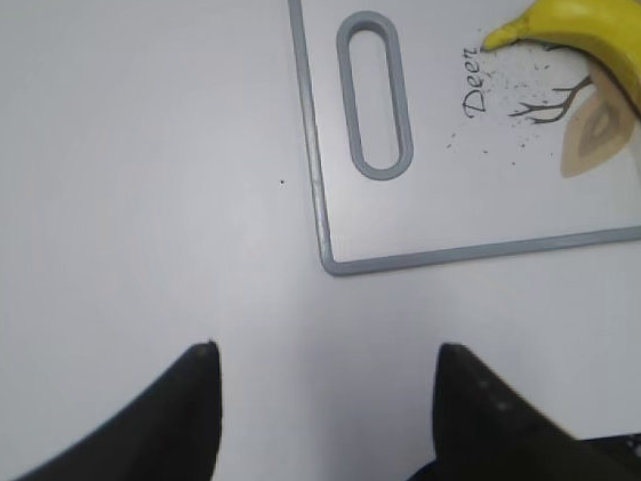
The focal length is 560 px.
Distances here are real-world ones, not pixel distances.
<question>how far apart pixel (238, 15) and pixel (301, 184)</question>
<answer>121 millimeters</answer>
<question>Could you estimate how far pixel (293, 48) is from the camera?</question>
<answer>371 millimeters</answer>
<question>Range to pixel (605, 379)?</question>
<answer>351 millimeters</answer>
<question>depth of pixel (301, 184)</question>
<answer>364 millimeters</answer>
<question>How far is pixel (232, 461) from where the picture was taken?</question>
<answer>349 millimeters</answer>
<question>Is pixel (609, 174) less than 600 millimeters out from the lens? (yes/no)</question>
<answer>Yes</answer>
